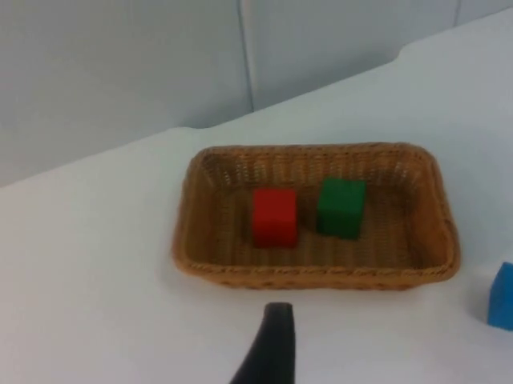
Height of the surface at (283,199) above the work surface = 63 mm
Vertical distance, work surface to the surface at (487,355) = 0 mm
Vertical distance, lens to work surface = 474 mm
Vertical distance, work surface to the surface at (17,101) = 121 mm
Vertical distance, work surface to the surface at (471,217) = 0 mm
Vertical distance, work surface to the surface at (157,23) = 167 mm
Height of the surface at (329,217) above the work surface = 48 mm
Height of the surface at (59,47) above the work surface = 173 mm
